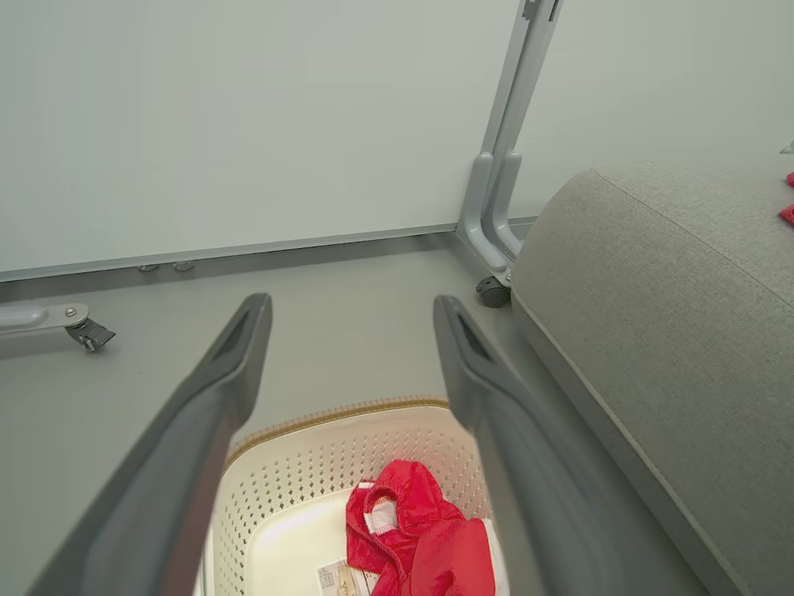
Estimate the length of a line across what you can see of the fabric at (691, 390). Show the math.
Actual span ≈ 46.1 cm
Edge pixels: (691, 163), (691, 567)
Apparent span = 567 − 163 = 404 px
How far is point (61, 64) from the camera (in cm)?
50.9
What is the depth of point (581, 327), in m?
0.513
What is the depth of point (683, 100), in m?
0.824
